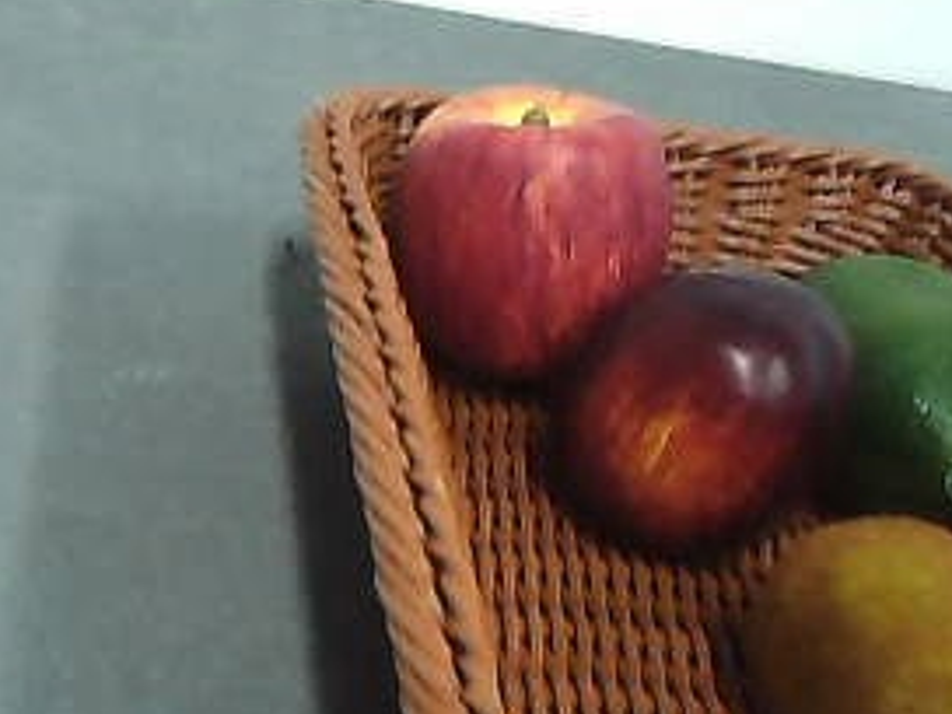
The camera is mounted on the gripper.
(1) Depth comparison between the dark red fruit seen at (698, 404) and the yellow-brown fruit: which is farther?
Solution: The more distant is the dark red fruit.
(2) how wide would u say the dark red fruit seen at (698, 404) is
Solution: Close to 0.066 m.
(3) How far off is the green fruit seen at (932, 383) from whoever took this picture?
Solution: Approximately 0.355 m.
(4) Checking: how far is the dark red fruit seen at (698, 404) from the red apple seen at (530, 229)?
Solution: Straight line: 0.066 m.
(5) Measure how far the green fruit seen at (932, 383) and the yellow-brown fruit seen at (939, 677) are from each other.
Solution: It's about 0.112 m.
